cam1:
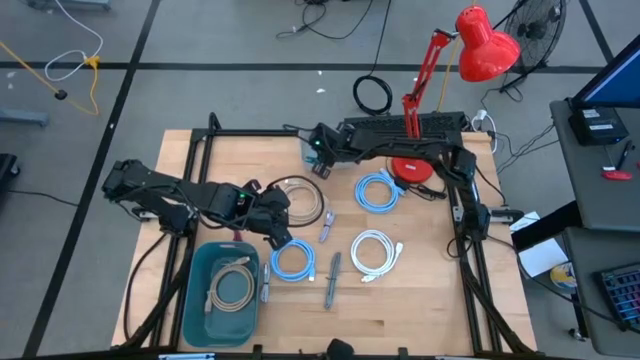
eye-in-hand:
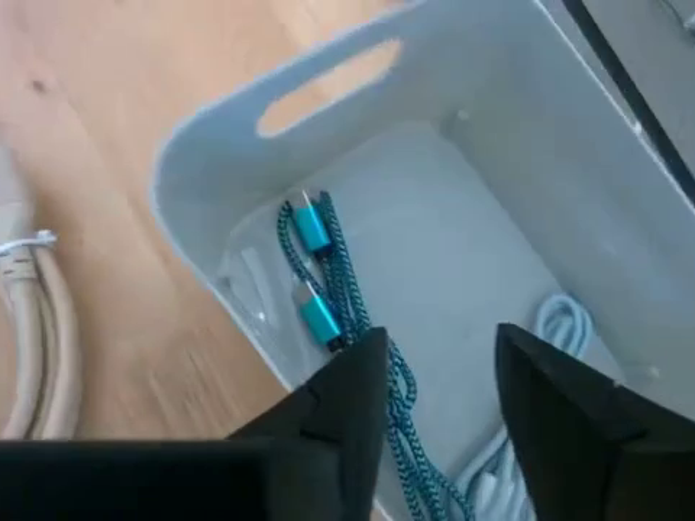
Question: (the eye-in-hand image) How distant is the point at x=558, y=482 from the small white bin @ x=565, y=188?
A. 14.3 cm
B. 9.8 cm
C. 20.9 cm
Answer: A

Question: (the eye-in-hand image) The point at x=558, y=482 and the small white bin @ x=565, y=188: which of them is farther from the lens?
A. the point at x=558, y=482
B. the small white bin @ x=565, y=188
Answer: B

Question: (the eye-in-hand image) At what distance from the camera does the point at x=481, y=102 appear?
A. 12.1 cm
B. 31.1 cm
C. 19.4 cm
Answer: C

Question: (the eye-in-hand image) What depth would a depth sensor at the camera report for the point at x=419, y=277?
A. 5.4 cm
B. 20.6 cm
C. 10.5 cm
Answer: B

